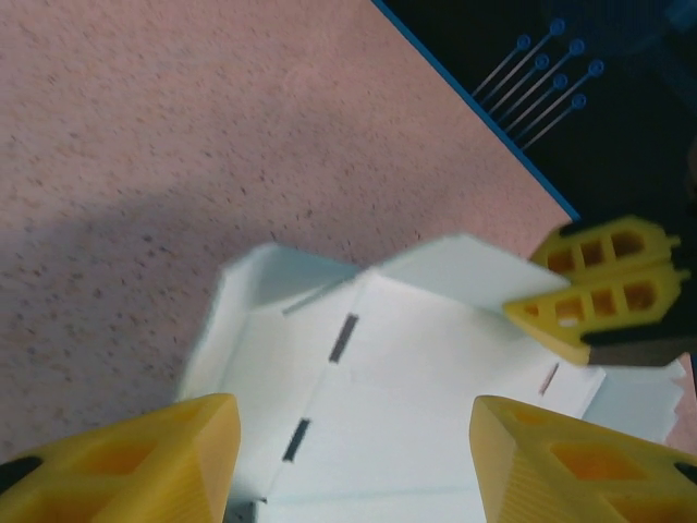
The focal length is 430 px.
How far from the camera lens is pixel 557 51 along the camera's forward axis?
56.1 cm

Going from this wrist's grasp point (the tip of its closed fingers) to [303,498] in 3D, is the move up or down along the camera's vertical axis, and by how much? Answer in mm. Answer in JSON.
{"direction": "down", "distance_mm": 63}

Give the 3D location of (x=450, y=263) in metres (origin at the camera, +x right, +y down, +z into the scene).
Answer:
(0.033, 0.001, 0.138)

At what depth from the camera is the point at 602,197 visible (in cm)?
60.4

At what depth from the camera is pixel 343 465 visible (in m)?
0.177

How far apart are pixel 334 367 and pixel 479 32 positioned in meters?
0.605

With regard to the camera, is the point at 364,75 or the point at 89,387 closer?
the point at 89,387

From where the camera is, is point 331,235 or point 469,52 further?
point 469,52

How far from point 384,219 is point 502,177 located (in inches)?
9.86

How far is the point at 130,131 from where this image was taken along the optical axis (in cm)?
24.2

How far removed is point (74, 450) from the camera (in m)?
0.066

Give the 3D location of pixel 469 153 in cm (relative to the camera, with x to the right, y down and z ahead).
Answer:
(14.3, -12.7, 49.7)

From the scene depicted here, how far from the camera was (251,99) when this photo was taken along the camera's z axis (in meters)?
0.321

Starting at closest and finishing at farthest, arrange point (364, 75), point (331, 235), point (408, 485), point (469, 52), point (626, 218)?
point (626, 218) → point (408, 485) → point (331, 235) → point (364, 75) → point (469, 52)

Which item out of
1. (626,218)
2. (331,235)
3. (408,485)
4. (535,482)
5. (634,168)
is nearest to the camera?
(535,482)

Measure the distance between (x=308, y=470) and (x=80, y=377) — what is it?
0.320 feet

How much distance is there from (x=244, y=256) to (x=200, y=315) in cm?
4.6

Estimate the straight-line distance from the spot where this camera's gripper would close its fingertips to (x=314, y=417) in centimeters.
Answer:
7.4

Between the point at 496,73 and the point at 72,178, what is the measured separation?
0.582 m

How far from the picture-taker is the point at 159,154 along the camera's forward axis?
245mm

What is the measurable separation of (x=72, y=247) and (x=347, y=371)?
0.136 m

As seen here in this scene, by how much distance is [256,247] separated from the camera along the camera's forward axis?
0.248 m

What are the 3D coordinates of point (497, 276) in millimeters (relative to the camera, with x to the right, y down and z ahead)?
(52, 5, 148)

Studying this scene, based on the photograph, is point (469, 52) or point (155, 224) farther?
point (469, 52)

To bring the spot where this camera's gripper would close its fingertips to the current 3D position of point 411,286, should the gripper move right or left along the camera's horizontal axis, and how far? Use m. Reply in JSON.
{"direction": "right", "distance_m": 0.022}

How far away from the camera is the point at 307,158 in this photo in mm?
320

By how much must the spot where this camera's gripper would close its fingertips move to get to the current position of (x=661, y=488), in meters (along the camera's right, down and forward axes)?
(0.041, -0.003, -0.036)
